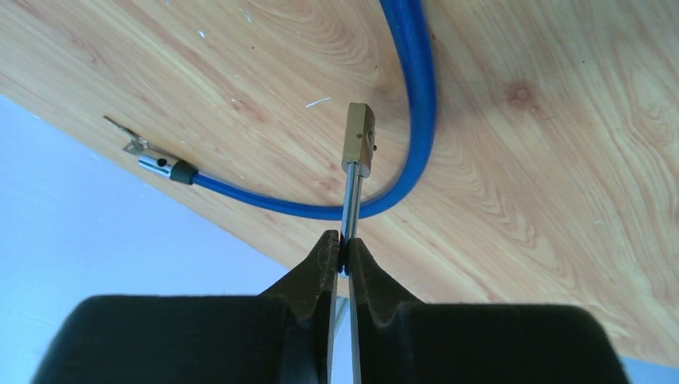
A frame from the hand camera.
depth reading for point (504, 84) (m): 0.13
lens-to-small brass padlock located at (359, 140) distance (m): 0.15
point (87, 316) → the small brass padlock located at (359, 140) length (m): 0.12
point (516, 222) distance from viewpoint (m): 0.21
deeper of point (444, 182) and point (505, 39): point (444, 182)
point (87, 316) z distance from camera (m): 0.03
shallower of point (657, 114) and point (332, 117): point (657, 114)
